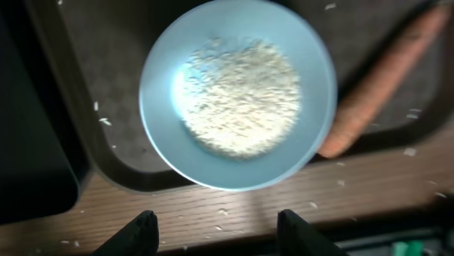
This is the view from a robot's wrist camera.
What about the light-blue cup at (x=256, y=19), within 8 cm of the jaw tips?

No

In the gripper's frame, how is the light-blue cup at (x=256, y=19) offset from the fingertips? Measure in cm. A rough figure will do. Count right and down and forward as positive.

[3, -7, 10]

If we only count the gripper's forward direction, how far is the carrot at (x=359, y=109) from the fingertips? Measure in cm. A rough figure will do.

9

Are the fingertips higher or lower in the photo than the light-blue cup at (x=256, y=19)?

Lower

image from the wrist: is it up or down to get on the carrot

up

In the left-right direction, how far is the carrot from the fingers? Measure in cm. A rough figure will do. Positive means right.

10

